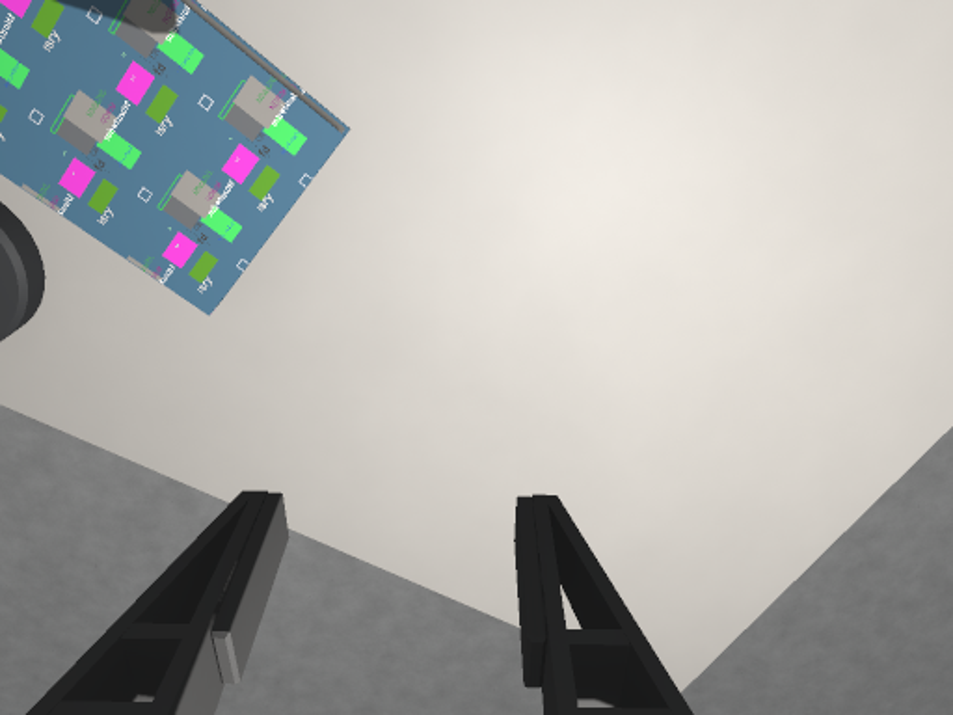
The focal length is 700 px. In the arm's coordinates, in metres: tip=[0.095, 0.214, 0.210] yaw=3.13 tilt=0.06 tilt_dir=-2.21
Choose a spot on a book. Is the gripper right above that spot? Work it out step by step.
Book: at (157, 133)
Going straight down, the gripper lands at: (435, 166)
Offset right in the image ≈ -0.128 m
Offset up in the image ≈ 0.017 m
Image right, in the arm's axes = (cos(yaw), sin(yaw)) = (cos(3.13), sin(3.13)) = (-1.000, 0.012)
Image up, in the arm's axes = (-sin(yaw), cos(yaw)) = (-0.012, -1.000)
Move = offset right × image right + offset up × image up = -0.128 × (-1.000, 0.012) + 0.017 × (-0.012, -1.000) = (0.128, -0.019) m
Goal = tip + move = (0.095, 0.214) + (0.128, -0.019) = (0.223, 0.195) m
Distance to move = √(0.128² + (-0.019)²) = 0.129 m
Lined up (within 0.02 m)? 0.129 ≥ 0.02, so no
